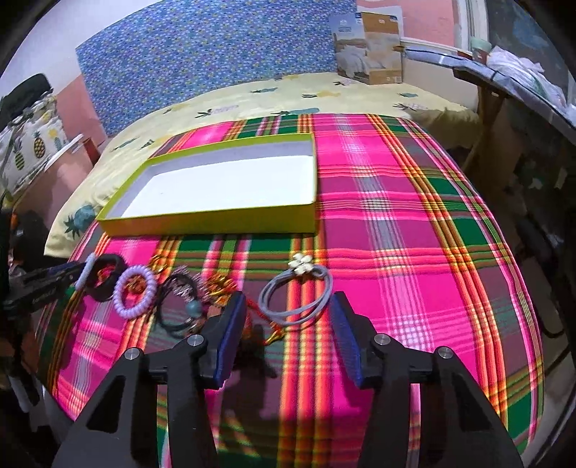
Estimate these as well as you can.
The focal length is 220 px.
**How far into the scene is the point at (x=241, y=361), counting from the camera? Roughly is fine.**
around 13 cm

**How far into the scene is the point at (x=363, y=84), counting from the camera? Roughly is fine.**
around 103 cm

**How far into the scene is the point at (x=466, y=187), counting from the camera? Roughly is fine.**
around 22 cm

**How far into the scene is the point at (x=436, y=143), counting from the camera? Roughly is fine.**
around 30 cm

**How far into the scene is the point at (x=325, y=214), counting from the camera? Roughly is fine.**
around 21 cm

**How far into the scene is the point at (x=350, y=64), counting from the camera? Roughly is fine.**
around 109 cm

